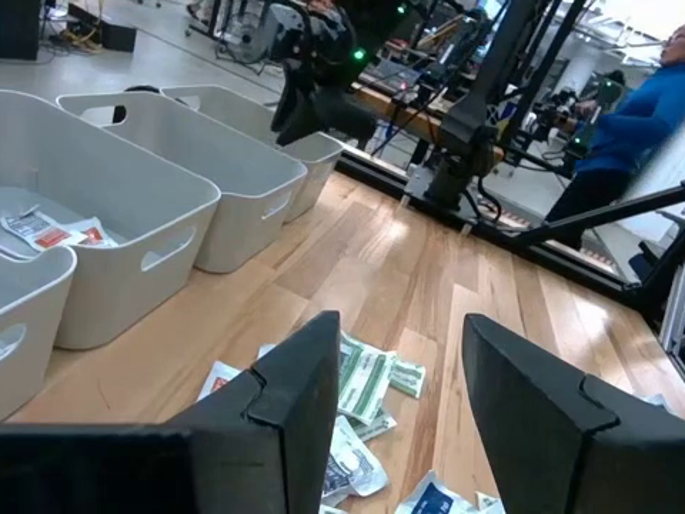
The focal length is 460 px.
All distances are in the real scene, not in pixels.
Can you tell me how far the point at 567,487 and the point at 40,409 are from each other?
261 mm

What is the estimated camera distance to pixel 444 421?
341 mm

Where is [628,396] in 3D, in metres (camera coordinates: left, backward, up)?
(-0.042, -0.065, -0.020)

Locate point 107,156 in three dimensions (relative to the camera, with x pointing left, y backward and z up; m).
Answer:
(0.184, -0.371, 0.079)

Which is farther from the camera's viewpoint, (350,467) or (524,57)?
(524,57)

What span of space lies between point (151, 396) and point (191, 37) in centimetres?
476.4

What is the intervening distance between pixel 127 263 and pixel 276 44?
285 millimetres

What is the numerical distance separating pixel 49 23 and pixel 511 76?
372.6cm

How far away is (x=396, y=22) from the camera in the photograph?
1.510 feet

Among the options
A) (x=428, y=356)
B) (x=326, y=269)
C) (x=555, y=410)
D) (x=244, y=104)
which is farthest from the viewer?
(x=244, y=104)

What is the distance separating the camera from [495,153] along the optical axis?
0.722 meters

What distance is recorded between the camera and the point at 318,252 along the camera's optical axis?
503 mm

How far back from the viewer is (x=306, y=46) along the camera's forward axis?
0.458 meters

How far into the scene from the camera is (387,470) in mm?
285

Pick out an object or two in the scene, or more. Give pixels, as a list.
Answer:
- person [630,114]

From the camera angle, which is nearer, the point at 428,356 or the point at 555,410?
the point at 555,410

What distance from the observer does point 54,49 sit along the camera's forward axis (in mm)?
3207

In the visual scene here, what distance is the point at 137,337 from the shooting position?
305 millimetres
